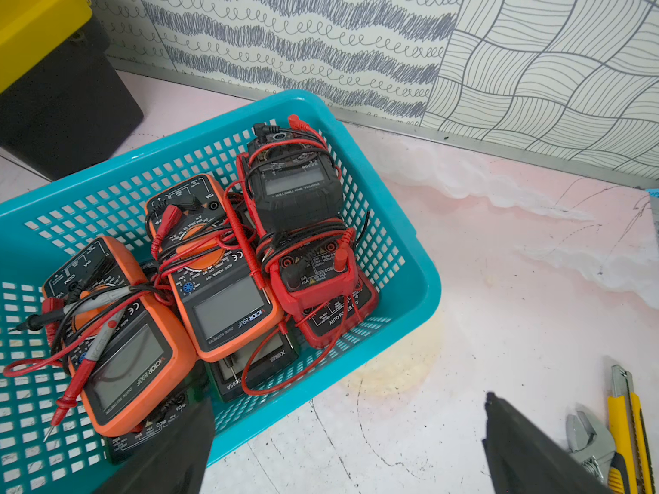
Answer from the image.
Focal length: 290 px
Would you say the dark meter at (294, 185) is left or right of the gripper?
left
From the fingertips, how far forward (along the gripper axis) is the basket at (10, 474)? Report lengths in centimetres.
5.0 cm
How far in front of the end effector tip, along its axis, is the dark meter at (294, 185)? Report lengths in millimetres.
155 mm
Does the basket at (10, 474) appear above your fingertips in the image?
no
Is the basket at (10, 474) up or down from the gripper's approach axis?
down
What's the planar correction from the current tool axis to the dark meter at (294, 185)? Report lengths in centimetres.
3.9 cm left, 3.2 cm up
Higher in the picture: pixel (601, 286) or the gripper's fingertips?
pixel (601, 286)
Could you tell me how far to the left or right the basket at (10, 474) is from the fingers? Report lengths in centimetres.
23.1 cm left
